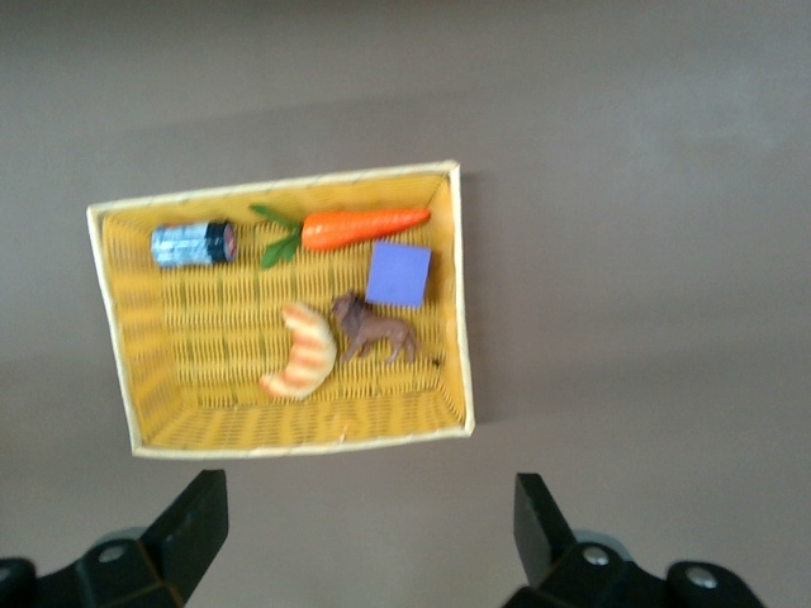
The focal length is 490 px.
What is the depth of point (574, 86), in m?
0.537
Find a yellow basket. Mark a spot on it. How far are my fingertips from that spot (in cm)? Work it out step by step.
Where the fingertips would meet: pixel (376, 484), depth: about 16.4 cm
Yellow basket: pixel (456, 291), depth: about 49.9 cm
Ahead = object depth - fingertip depth = 49.9 - 16.4 = 33.5 cm
Right of the fingertips: about 5.9 cm
Down from the fingertips: about -7.4 cm
Distance = sqrt(ahead^2 + right^2 + down^2) = sqrt(33.5^2 + 5.9^2 + (-7.4)^2) = 34.8 cm
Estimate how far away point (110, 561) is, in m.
0.102
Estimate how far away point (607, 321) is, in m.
0.569
